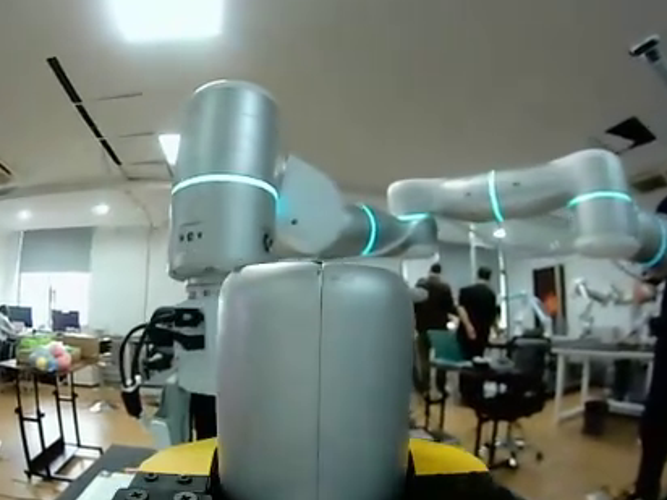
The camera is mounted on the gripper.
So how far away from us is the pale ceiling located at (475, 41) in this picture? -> 175.1cm
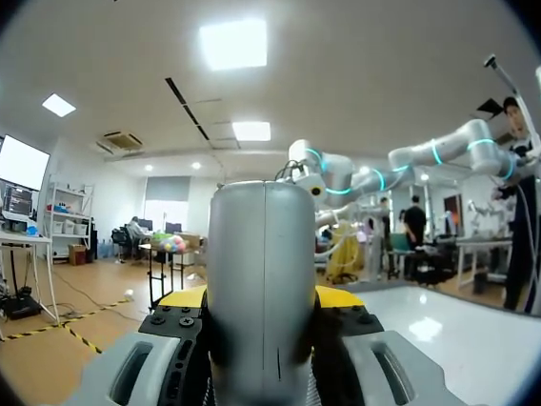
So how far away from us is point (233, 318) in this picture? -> 7.1cm
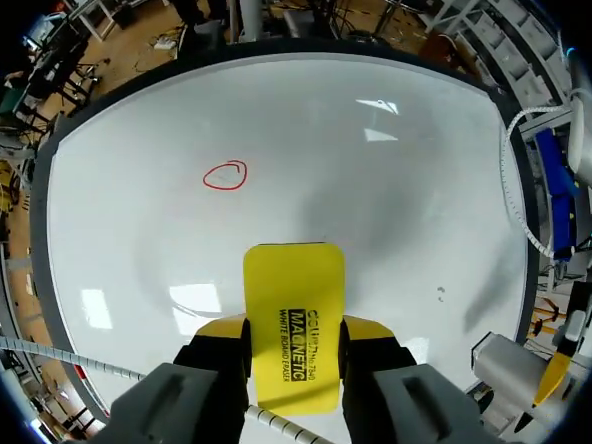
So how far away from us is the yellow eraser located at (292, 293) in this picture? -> 8.9cm
